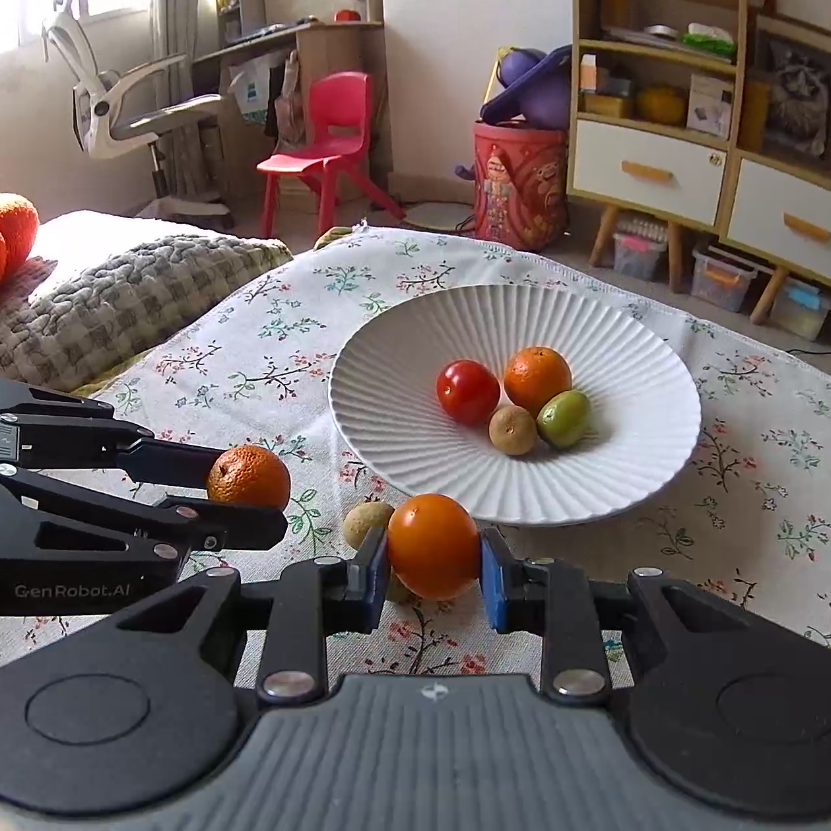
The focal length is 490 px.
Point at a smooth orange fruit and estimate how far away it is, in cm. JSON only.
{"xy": [431, 538], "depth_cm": 13.2}
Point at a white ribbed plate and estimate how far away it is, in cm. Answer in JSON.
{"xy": [391, 419], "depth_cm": 26.7}
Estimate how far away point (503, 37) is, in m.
1.109
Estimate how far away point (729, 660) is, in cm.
5.4
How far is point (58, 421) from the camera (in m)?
0.146
